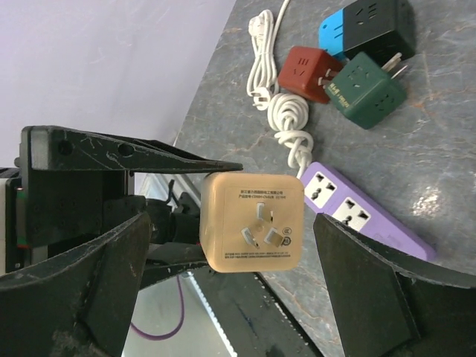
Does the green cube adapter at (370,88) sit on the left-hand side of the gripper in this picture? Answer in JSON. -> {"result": false}
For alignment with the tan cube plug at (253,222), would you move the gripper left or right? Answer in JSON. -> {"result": "right"}
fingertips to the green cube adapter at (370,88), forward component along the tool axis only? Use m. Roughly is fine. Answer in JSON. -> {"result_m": 0.18}
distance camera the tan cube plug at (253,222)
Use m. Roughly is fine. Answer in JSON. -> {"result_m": 0.16}
